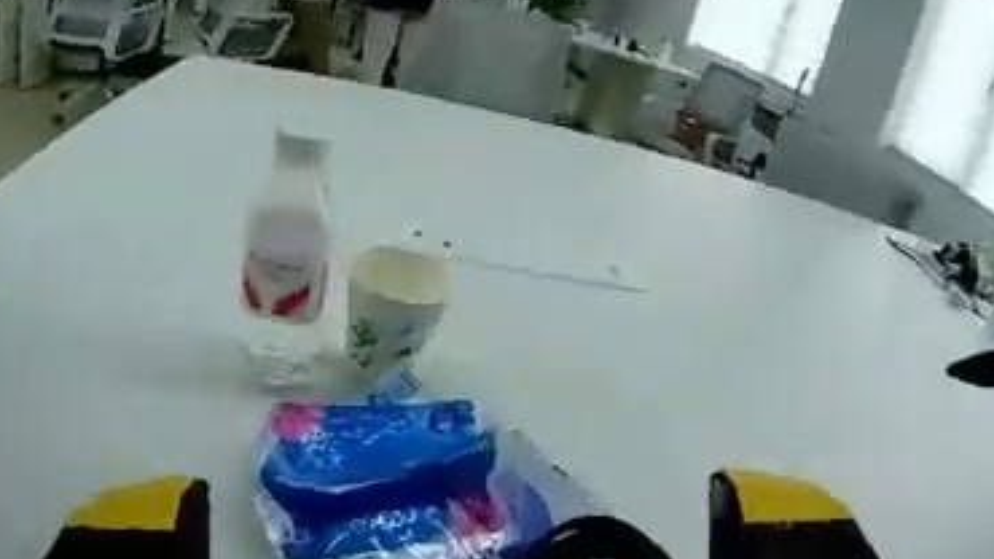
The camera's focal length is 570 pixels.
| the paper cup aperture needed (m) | 0.062 |
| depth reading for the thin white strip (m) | 0.598 |
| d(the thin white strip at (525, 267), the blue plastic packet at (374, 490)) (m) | 0.359 |
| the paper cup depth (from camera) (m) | 0.356 |
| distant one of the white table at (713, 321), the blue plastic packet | white table |
